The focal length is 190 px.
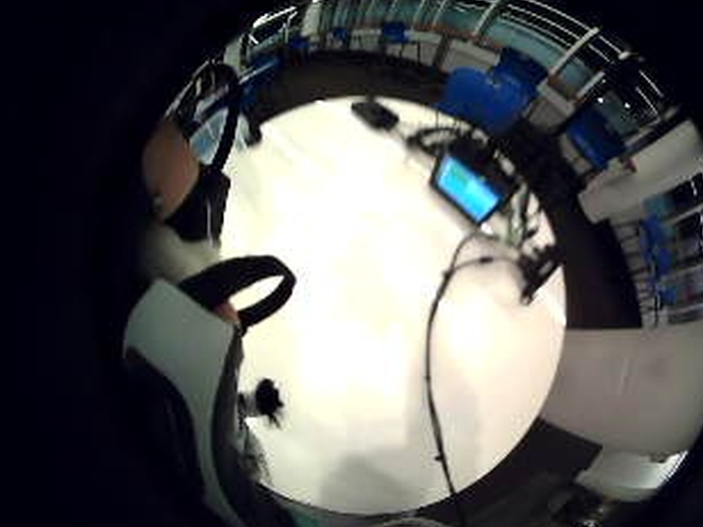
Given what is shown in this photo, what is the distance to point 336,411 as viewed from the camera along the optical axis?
0.720 ft

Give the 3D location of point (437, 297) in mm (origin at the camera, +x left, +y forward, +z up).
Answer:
(-119, 241, -49)

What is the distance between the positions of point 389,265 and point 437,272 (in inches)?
2.87

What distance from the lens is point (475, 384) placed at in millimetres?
200

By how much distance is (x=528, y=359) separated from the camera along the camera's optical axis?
18.7 centimetres

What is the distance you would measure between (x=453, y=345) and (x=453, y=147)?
30.1 centimetres

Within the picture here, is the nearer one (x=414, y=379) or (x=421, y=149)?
(x=414, y=379)

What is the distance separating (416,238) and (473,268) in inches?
4.15

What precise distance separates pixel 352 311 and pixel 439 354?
0.139 m

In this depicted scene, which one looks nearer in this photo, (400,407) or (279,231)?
(400,407)

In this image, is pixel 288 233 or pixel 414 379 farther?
pixel 288 233

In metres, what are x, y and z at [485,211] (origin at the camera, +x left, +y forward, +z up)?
(-0.197, 0.226, 0.085)

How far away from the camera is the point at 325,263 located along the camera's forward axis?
0.915 ft

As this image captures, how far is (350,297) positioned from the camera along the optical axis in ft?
0.855

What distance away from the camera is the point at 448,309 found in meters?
0.241

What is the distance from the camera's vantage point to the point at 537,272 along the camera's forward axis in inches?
7.59

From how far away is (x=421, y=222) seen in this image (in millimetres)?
281

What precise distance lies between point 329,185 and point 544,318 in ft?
1.541

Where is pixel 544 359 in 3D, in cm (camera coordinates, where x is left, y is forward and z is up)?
(-33.3, 17.6, -18.3)

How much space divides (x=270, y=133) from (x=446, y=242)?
0.521 m

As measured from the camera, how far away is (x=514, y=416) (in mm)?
159
